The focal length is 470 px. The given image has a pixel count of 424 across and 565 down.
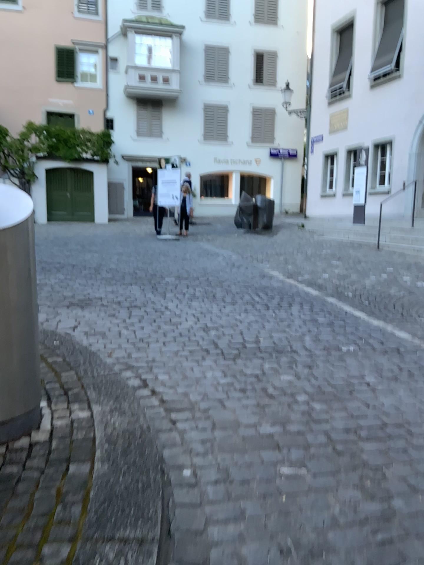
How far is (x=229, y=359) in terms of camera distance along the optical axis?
3.80m

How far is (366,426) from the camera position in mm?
2793

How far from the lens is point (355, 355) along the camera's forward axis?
4.09 metres

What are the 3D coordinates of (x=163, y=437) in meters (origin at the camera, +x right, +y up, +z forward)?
(-0.25, -0.85, 2.45)

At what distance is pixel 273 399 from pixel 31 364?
1.59 meters

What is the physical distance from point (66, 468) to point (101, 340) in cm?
198

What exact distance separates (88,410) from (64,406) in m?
0.14

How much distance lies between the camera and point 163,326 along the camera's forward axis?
453cm

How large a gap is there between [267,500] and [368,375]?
1.90 m

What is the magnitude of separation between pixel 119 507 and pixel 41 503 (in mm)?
294

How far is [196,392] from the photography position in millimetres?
3102

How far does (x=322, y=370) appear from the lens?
3.66 metres

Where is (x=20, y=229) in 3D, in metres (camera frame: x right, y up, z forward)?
(-0.86, 0.21, 2.10)

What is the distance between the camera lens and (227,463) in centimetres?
226

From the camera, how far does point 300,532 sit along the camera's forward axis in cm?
185

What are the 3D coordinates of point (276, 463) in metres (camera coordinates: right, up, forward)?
(0.32, -0.93, 2.31)

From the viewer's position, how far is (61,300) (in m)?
4.97

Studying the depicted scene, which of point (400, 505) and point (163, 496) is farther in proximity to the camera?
point (400, 505)

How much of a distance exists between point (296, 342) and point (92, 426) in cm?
244
